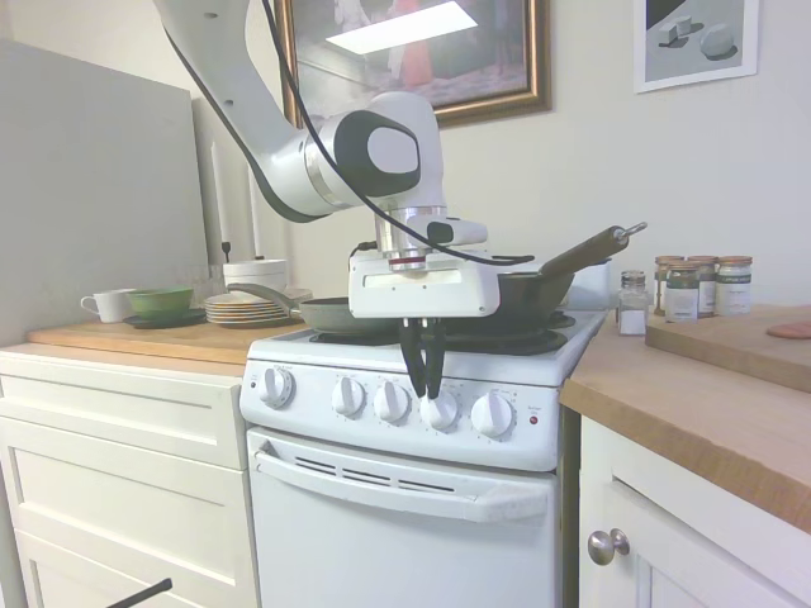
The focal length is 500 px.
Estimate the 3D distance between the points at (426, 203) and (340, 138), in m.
0.127
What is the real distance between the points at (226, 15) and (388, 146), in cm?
17.8
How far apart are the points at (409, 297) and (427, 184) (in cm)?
13.0
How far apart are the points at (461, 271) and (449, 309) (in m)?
0.046
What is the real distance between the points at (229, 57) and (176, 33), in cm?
5.2
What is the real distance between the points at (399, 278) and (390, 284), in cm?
1.4
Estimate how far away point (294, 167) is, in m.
0.520
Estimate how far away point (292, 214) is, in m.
0.572
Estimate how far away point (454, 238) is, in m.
0.530
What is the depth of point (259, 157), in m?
0.545
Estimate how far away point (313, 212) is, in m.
0.555
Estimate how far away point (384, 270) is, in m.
0.609
